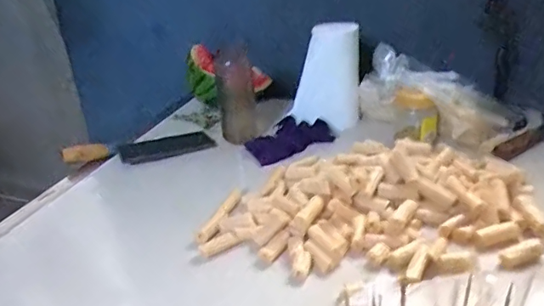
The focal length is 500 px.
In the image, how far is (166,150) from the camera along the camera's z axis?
0.985 m

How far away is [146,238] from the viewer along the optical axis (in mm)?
1045

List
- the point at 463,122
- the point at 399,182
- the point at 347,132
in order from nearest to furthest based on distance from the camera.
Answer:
the point at 399,182
the point at 463,122
the point at 347,132

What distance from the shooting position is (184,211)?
1046mm

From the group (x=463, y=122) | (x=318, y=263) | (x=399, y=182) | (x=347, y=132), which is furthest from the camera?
(x=347, y=132)

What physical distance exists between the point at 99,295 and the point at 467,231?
28.71 inches

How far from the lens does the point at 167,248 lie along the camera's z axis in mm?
1066

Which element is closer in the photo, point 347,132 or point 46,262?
point 46,262

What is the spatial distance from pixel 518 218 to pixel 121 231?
0.708 meters

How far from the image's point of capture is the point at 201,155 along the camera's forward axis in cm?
98.1

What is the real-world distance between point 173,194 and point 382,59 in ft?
1.615

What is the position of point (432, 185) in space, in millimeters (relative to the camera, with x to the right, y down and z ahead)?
(236, 48, 742)

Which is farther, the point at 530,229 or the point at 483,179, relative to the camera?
the point at 483,179

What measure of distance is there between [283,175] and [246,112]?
21.2 centimetres

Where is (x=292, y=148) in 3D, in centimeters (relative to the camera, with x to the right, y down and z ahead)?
(4.2, -0.9, 100.8)

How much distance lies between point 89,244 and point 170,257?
17.5 centimetres

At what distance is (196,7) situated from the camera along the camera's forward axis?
108.8cm

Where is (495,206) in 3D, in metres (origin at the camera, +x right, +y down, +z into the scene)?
(0.299, 0.071, 0.675)

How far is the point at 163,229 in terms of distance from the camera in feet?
3.443

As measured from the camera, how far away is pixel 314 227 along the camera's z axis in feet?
2.240

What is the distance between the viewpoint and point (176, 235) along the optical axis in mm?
1059

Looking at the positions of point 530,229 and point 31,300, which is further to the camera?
point 31,300

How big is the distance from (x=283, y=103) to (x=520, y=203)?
0.661 meters
